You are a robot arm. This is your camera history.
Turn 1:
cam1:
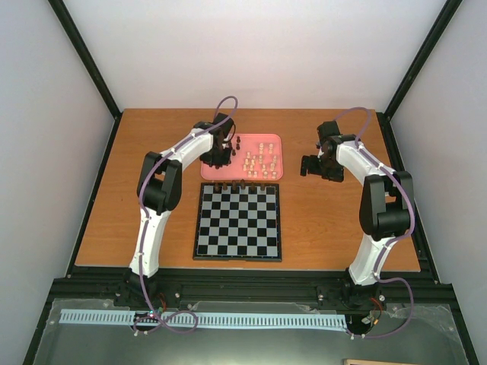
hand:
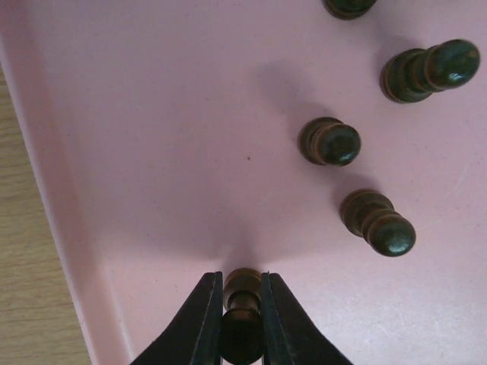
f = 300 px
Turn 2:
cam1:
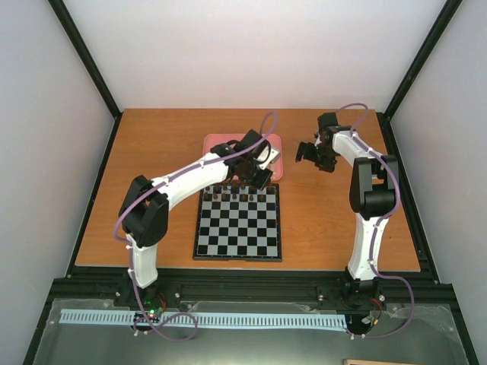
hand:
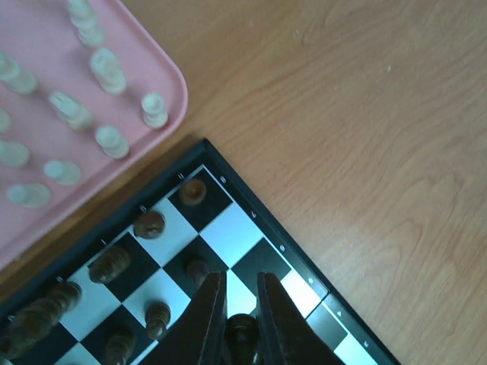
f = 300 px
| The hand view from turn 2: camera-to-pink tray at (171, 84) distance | 21 centimetres |
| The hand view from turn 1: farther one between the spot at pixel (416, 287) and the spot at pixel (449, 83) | the spot at pixel (416, 287) |
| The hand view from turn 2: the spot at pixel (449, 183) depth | 26 centimetres |
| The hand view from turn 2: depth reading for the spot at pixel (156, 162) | 21 centimetres |
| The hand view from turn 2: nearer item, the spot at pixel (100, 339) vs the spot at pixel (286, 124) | the spot at pixel (100, 339) |
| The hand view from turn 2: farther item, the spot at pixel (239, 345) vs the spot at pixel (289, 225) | the spot at pixel (289, 225) |
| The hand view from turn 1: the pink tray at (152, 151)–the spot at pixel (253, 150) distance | 4 centimetres |
